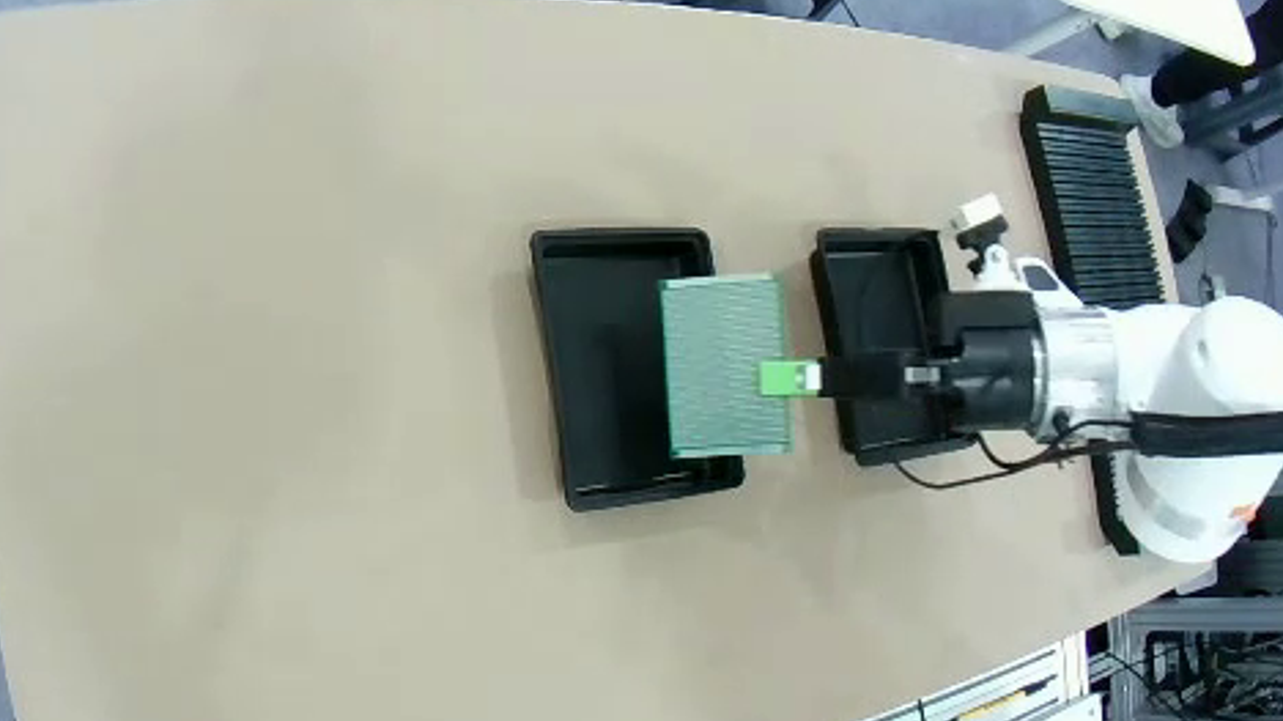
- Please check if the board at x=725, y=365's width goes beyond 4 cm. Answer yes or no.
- Yes
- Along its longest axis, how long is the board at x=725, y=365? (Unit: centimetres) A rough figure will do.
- About 12 cm.
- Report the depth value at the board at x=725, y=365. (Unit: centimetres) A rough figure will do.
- Somewhere near 64 cm.
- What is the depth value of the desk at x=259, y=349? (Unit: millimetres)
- Approximately 598 mm.
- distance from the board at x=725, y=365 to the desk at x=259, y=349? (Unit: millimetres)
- They're about 299 mm apart.
